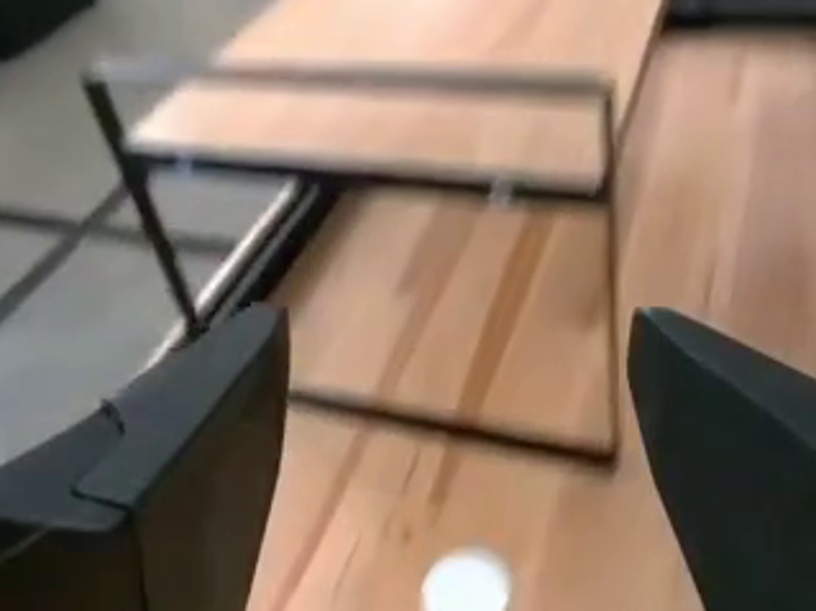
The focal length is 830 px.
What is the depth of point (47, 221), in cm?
214.4
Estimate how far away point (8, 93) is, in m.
2.842
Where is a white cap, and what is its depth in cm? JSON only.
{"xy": [471, 581], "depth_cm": 25.0}
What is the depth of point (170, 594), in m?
0.064
